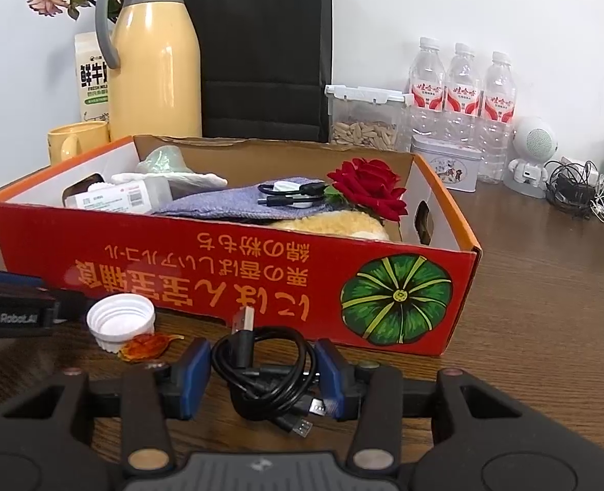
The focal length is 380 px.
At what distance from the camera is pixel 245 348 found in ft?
0.45

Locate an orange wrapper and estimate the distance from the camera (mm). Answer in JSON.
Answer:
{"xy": [146, 345], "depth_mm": 192}

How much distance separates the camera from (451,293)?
19.1cm

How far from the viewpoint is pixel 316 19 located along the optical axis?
0.49m

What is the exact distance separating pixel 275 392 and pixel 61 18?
98.0cm

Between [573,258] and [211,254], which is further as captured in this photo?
[573,258]

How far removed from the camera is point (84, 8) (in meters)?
0.65

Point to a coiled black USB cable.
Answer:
(262, 356)

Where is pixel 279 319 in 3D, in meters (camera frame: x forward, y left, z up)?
(0.215, 0.013, -0.042)

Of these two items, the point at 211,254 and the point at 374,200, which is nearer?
the point at 211,254

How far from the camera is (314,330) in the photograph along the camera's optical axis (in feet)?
0.70

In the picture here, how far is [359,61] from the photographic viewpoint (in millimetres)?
611

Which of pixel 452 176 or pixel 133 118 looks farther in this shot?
pixel 452 176

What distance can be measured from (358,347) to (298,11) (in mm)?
492

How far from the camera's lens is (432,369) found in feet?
0.67

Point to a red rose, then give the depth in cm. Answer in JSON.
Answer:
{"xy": [366, 185], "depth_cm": 24.7}

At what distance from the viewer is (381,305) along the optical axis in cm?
20.0

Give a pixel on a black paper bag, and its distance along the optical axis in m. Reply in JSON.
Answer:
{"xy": [262, 50], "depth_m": 0.535}

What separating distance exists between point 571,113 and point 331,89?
1.505ft

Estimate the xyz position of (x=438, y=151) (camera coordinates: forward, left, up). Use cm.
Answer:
(52.0, -20.0, 13.6)

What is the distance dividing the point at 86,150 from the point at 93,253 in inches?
12.96
